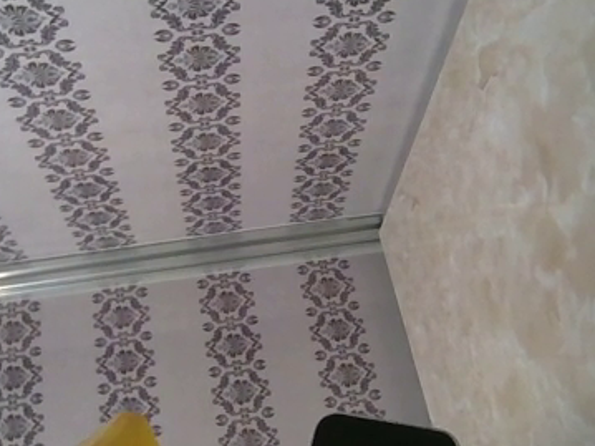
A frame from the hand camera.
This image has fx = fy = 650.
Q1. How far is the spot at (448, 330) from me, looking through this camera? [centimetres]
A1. 63.4cm

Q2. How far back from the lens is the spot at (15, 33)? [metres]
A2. 0.508m

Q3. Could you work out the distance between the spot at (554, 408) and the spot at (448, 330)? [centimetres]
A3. 18.9cm

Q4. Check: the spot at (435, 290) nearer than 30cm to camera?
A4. no

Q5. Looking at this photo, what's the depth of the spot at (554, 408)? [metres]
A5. 0.450m

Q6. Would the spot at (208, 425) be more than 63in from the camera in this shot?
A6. no

